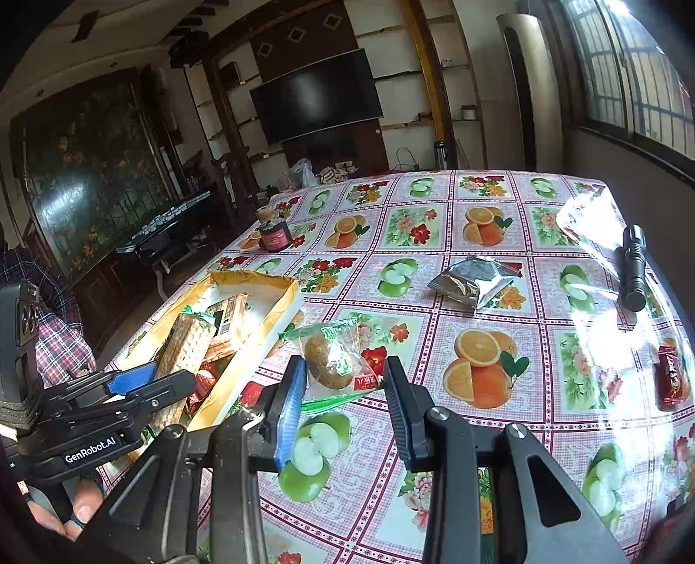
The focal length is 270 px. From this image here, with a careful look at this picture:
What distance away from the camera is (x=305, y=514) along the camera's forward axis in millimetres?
146

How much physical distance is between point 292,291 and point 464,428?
0.924 ft

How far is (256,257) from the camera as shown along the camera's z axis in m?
0.523

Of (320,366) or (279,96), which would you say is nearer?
(320,366)

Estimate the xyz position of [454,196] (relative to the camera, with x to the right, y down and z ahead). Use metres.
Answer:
(0.194, -0.172, 0.423)

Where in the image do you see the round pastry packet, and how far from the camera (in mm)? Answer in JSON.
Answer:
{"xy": [332, 360], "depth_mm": 116}

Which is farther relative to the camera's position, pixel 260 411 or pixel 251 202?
pixel 251 202

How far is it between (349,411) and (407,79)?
2.416 metres

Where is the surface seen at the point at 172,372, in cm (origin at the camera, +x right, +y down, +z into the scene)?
(-11.3, 5.2, 14.4)

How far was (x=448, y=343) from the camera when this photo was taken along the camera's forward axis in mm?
245

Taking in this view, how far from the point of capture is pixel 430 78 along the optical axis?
1.539 meters

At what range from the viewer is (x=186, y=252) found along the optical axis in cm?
183.1

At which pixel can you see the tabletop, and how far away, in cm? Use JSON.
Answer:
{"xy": [543, 390], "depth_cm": 17.1}

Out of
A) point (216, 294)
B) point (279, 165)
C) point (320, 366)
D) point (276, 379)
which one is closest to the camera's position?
point (320, 366)

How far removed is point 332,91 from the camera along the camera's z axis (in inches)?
72.30

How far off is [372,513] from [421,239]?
36.5 cm

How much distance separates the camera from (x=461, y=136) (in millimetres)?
1768

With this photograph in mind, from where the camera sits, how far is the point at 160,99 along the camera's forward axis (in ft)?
7.107

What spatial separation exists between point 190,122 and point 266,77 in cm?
127.4
